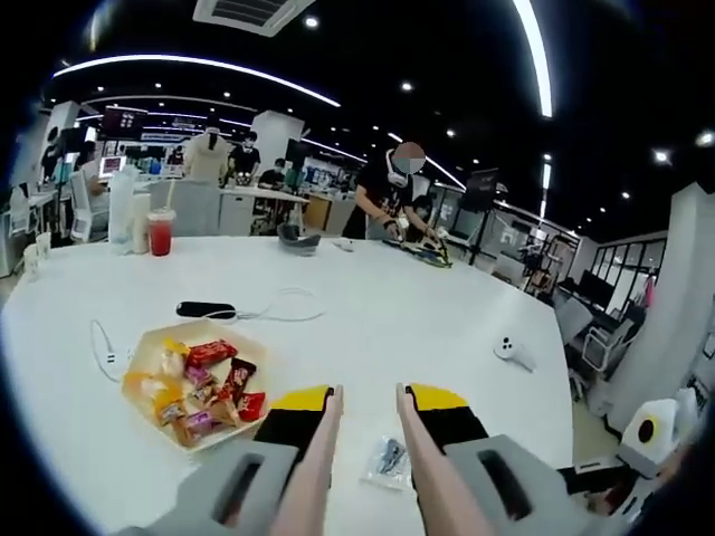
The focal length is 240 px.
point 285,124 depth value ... 455.8 cm
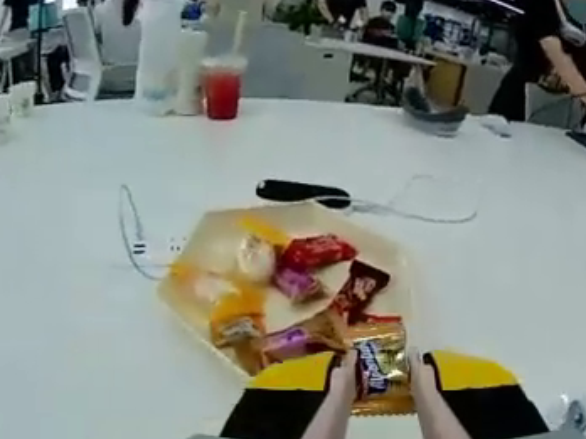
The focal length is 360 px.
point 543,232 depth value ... 42.2 cm
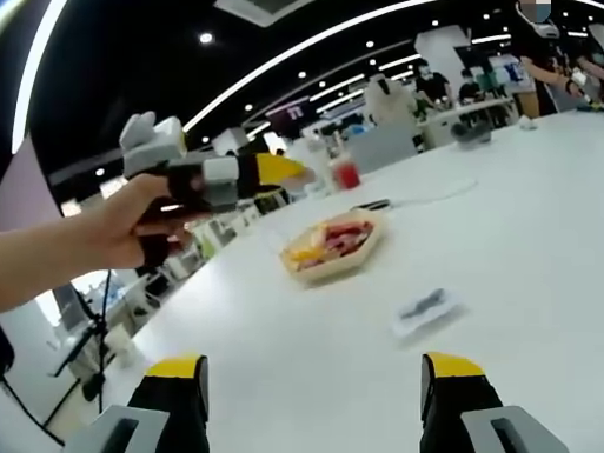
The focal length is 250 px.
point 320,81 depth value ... 508.6 cm
